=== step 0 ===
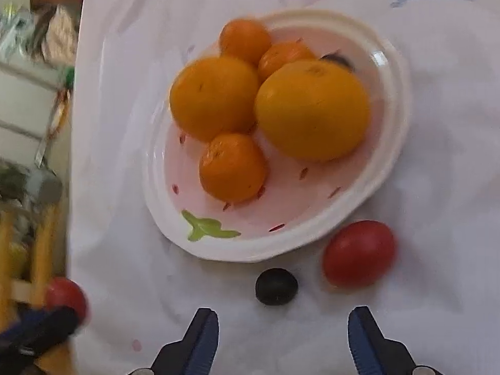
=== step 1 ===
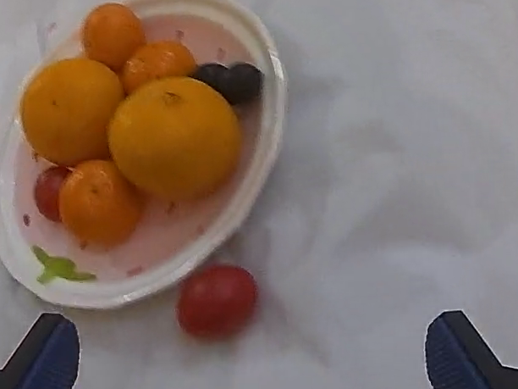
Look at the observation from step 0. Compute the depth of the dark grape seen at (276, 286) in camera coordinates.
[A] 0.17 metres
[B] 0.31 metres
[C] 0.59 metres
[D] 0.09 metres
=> A
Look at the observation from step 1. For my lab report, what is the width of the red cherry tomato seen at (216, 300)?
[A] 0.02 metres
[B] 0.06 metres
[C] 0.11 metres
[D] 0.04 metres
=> D
